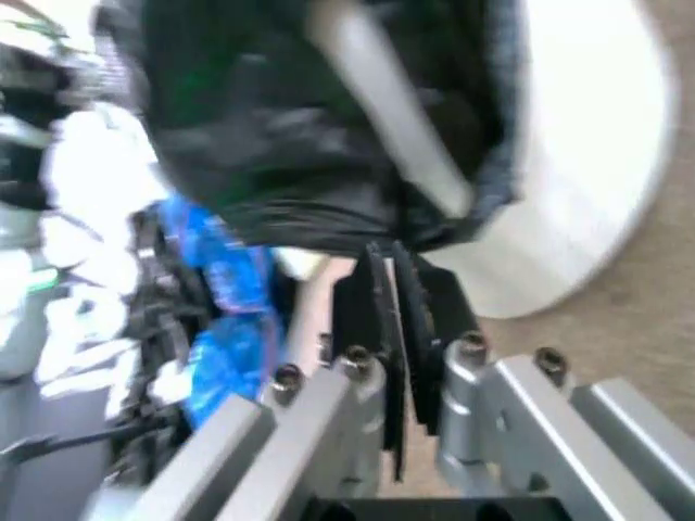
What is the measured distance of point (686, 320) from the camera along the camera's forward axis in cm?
18.8

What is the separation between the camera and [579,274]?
0.259m

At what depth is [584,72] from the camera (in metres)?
0.274

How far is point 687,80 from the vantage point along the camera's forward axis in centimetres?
23.0

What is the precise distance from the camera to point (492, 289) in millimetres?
312

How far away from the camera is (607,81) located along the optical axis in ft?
0.870
